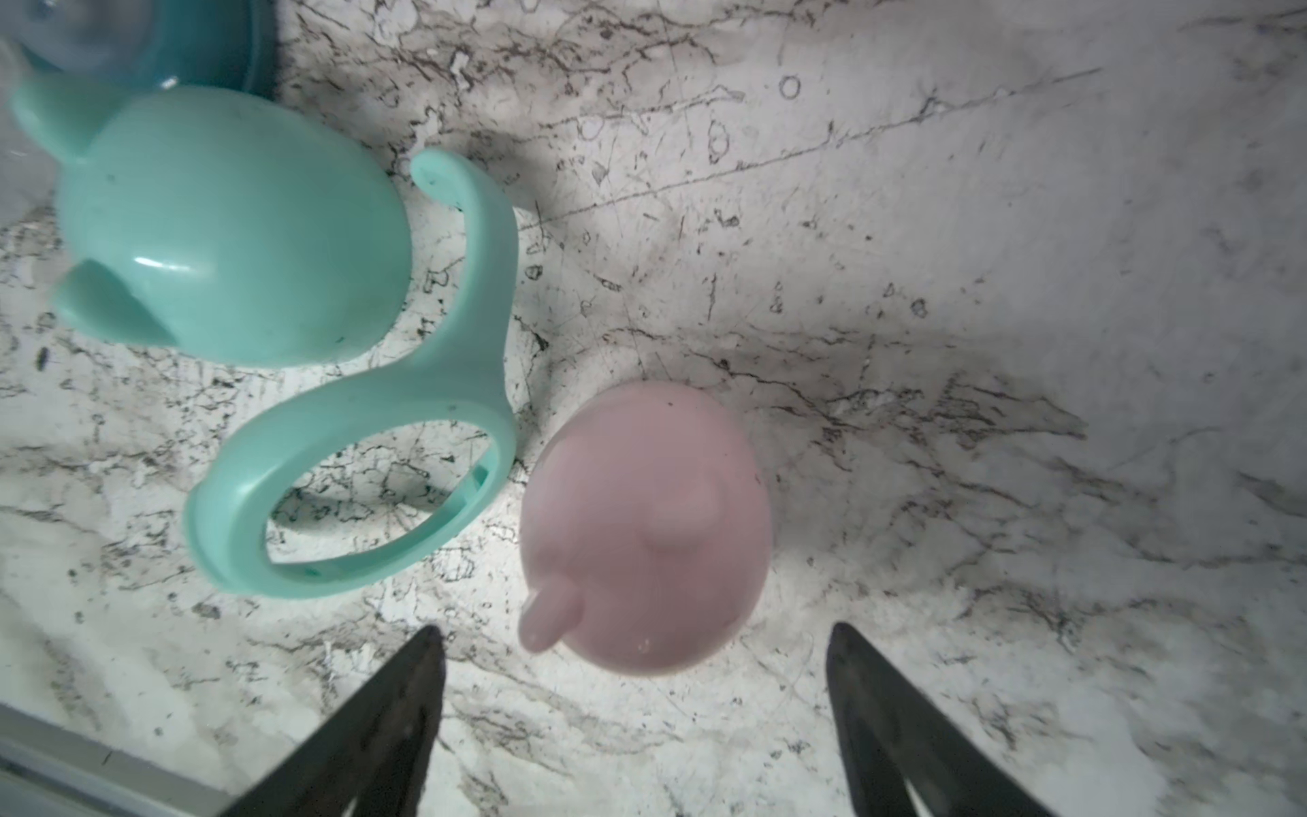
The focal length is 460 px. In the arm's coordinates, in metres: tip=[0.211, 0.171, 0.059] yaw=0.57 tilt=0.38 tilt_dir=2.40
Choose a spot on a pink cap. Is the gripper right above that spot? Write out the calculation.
Pink cap: pixel (647, 530)
Spot straight below the gripper: (639, 657)
Offset right in the picture ≈ 0.001 m
Offset up in the picture ≈ 0.026 m
Picture right, in the arm's axes = (cos(yaw), sin(yaw)) = (cos(0.57), sin(0.57)) = (0.842, 0.540)
Picture up, in the arm's axes = (-sin(yaw), cos(yaw)) = (-0.540, 0.842)
Move = offset right · picture right + offset up · picture up = 0.001 · (0.842, 0.540) + 0.026 · (-0.540, 0.842) = (-0.013, 0.022) m
New position = tip + move = (0.211, 0.171) + (-0.013, 0.022) = (0.198, 0.193) m
Length of the move = √((-0.013)² + 0.022²) = 0.026 m
Lined up (within 0.02 m)? 0.026 ≥ 0.02, so no
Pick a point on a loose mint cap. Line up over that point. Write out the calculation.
Loose mint cap: pixel (227, 227)
Spot straight below the gripper: (639, 657)
Offset right in the picture ≈ -0.093 m
Offset up in the picture ≈ 0.083 m
Picture right, in the arm's axes = (cos(yaw), sin(yaw)) = (cos(0.57), sin(0.57)) = (0.842, 0.540)
Picture up, in the arm's axes = (-sin(yaw), cos(yaw)) = (-0.540, 0.842)
Move = offset right · picture right + offset up · picture up = -0.093 · (0.842, 0.540) + 0.083 · (-0.540, 0.842) = (-0.123, 0.020) m
New position = tip + move = (0.211, 0.171) + (-0.123, 0.020) = (0.088, 0.191) m
Length of the move = √((-0.123)² + 0.020²) = 0.125 m
Lined up already (within 0.02 m)? 0.125 ≥ 0.02, so no
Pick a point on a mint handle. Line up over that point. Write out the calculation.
Mint handle: pixel (395, 459)
Spot straight below the gripper: (639, 657)
Offset right in the picture ≈ -0.086 m
Offset up in the picture ≈ 0.025 m
Picture right, in the arm's axes = (cos(yaw), sin(yaw)) = (cos(0.57), sin(0.57)) = (0.842, 0.540)
Picture up, in the arm's axes = (-sin(yaw), cos(yaw)) = (-0.540, 0.842)
Move = offset right · picture right + offset up · picture up = -0.086 · (0.842, 0.540) + 0.025 · (-0.540, 0.842) = (-0.086, -0.025) m
New position = tip + move = (0.211, 0.171) + (-0.086, -0.025) = (0.125, 0.146) m
Length of the move = √((-0.086)² + (-0.025)²) = 0.090 m
Lined up already (within 0.02 m)? 0.090 ≥ 0.02, so no
